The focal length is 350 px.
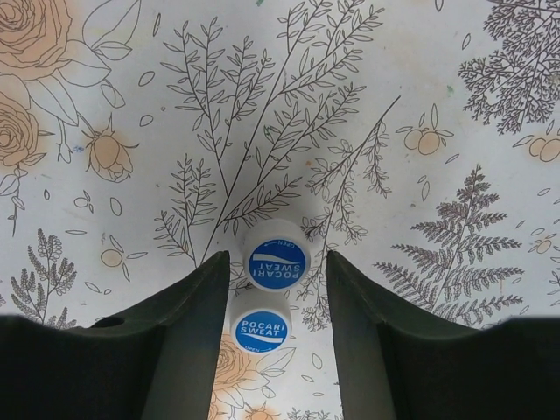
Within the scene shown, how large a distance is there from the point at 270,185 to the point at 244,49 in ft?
0.179

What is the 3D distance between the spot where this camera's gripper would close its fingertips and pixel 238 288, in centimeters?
3.1

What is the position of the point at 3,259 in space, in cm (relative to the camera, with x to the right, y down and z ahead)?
(-12.2, 2.0, 15.0)

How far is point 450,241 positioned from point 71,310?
18.7cm

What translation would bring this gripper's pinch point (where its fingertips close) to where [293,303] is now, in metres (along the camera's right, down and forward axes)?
(0.008, 0.026, 0.025)

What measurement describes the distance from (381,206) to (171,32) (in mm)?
111

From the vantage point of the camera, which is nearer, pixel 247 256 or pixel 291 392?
pixel 247 256

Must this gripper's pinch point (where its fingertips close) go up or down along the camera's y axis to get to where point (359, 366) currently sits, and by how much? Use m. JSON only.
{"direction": "down", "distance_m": 0.019}

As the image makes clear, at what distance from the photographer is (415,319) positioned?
0.247 feet

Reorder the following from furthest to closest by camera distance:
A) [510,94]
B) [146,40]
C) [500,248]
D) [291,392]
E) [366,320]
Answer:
[291,392], [500,248], [510,94], [146,40], [366,320]

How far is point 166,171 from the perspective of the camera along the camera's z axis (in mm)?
142

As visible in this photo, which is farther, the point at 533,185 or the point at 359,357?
the point at 533,185

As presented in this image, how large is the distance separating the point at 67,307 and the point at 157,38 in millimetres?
128

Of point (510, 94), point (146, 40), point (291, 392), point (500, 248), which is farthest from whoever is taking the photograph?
point (291, 392)

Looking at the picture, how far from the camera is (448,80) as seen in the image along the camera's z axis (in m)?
0.139

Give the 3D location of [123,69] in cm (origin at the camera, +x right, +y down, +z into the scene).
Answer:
(-5.8, -5.3, 12.6)

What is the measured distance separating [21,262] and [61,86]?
0.081m

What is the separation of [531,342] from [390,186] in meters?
0.127

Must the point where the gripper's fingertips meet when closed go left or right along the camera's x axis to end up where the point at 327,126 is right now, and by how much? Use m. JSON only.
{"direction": "right", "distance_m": 0.021}

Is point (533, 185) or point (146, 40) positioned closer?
point (146, 40)

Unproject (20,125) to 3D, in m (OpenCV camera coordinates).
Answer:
(-0.099, -0.034, 0.130)

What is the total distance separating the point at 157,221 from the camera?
150 mm

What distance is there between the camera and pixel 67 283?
15.7 cm

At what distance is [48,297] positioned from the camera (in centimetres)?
15.9

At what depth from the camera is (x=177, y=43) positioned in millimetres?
124

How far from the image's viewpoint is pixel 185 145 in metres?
0.139

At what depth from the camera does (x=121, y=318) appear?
0.254 ft
